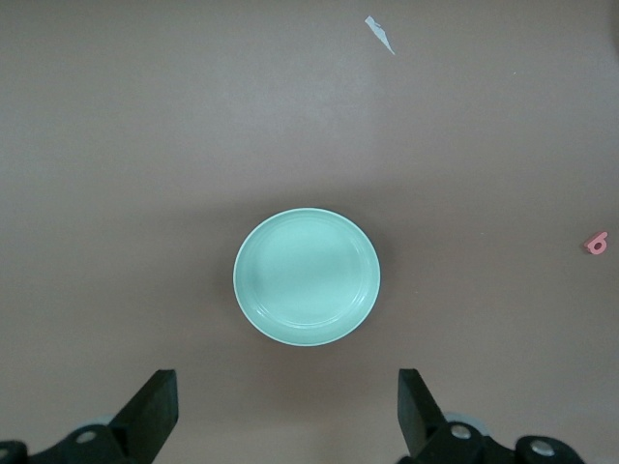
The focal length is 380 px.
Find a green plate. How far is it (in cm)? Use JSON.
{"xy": [306, 266], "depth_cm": 52.3}
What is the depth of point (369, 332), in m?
0.559
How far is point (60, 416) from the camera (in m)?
0.568
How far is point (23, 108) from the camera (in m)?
0.463
